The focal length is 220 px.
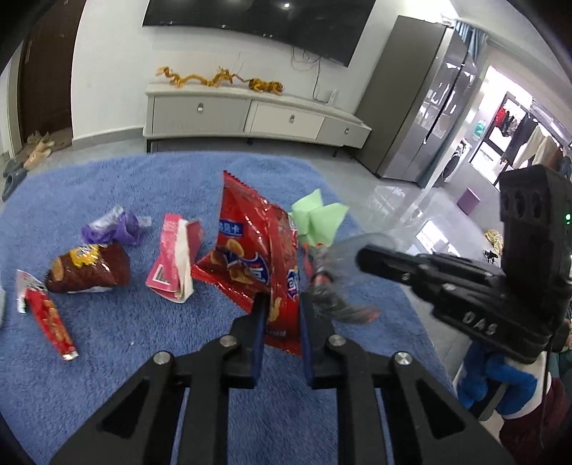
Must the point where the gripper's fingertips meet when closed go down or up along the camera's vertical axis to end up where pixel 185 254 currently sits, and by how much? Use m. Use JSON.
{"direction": "up", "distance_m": 0.025}

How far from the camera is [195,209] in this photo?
235mm

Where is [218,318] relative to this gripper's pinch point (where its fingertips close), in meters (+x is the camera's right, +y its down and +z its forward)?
(-0.051, 0.027, 0.033)

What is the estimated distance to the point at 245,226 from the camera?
10.1 centimetres

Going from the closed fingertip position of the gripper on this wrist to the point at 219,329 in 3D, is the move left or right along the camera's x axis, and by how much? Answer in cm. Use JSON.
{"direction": "left", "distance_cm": 4.9}

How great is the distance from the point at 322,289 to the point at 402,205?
5.964 feet

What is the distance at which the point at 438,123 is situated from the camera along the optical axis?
1520 millimetres

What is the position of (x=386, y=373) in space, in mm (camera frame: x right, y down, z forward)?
(37, 47, 61)

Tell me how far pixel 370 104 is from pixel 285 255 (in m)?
2.198

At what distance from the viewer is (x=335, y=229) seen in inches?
7.67

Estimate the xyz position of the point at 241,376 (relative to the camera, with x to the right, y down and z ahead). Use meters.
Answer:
(-0.014, 0.045, 0.062)

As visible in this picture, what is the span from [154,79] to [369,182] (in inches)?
71.48

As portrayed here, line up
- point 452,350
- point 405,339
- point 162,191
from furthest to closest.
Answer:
point 452,350, point 162,191, point 405,339

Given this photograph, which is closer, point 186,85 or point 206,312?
point 206,312

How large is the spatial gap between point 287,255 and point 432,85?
2.027m

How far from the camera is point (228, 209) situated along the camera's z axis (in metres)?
0.100

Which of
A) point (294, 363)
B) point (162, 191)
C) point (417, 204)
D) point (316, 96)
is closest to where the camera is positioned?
point (294, 363)

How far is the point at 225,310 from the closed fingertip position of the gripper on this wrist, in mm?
65

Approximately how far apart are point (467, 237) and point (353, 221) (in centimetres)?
262.3

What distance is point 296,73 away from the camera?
131.5cm

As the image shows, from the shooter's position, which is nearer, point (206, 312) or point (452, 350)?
point (206, 312)

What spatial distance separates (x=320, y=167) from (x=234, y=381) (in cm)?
166.4

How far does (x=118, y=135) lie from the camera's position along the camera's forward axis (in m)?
1.058

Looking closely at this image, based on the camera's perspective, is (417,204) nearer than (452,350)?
No

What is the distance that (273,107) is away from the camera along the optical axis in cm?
123.6

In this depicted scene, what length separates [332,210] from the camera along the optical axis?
7.61 inches

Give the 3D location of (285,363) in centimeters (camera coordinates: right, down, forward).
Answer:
(0.2, 9.6, 15.4)
